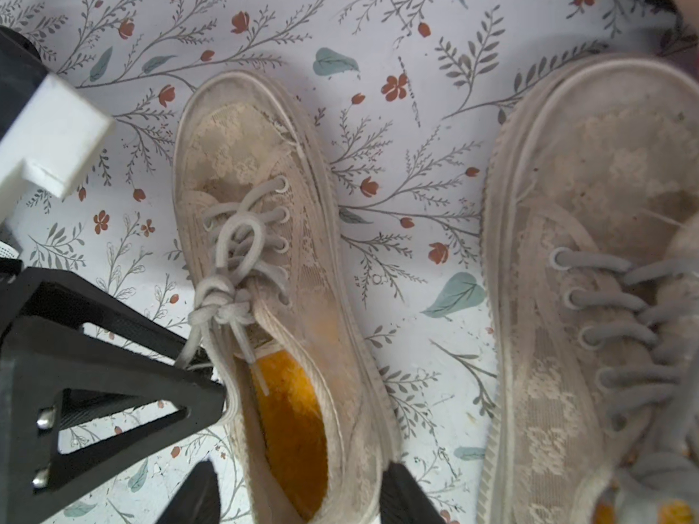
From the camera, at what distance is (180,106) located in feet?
0.904

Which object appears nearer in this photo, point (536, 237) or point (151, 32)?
point (536, 237)

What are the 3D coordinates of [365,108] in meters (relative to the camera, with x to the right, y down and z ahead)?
(0.008, -0.091, 0.248)

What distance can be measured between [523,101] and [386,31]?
10.4cm

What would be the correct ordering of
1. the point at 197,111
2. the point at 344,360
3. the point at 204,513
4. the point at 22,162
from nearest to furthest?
the point at 204,513 → the point at 22,162 → the point at 344,360 → the point at 197,111

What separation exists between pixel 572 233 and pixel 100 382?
0.187 m

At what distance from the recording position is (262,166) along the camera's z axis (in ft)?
0.667

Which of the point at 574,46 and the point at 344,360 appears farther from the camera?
the point at 574,46

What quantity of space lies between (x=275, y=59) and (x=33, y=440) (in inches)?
9.78

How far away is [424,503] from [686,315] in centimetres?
12.3

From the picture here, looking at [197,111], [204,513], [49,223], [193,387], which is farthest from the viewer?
[49,223]

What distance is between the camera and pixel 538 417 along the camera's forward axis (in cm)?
16.0

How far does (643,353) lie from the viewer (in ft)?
0.468

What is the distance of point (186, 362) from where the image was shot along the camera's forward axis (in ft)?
0.499

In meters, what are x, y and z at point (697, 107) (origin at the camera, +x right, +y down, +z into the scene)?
(0.134, -0.056, 0.170)

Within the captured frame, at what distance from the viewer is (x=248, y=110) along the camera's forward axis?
0.682ft

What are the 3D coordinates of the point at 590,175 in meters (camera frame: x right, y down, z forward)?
(0.103, -0.035, 0.182)

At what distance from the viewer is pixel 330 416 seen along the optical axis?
0.519 feet

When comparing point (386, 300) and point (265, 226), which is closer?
point (265, 226)

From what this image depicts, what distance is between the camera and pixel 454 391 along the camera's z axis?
0.219 metres

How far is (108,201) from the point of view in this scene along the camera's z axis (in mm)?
279

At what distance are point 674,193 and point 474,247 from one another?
0.273 feet

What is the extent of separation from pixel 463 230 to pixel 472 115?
0.210 ft
